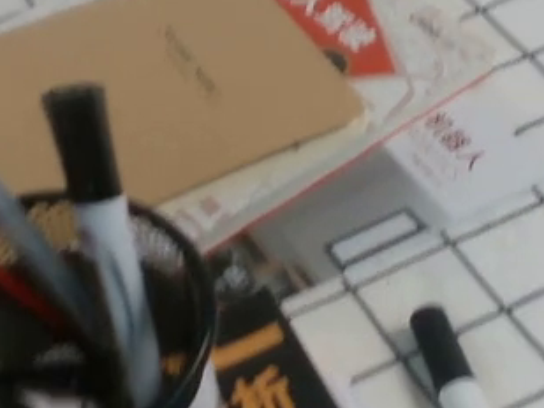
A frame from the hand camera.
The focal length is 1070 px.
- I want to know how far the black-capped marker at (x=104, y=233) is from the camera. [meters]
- 0.280 m.
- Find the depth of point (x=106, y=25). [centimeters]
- 50.9 cm.
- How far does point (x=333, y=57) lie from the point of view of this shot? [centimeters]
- 49.5 cm.
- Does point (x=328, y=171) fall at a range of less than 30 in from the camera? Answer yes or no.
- Yes.
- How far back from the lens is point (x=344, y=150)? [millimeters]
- 461 mm.
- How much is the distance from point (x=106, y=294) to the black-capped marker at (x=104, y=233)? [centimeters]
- 1.6 cm.
